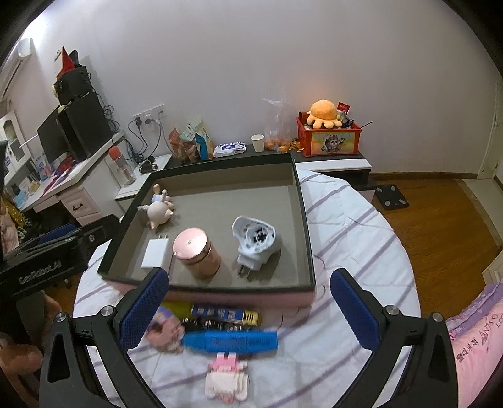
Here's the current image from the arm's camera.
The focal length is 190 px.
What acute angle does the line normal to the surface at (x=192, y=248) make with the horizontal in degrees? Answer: 87 degrees
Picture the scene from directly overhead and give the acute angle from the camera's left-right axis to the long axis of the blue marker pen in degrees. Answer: 2 degrees
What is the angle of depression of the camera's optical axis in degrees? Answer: 43 degrees
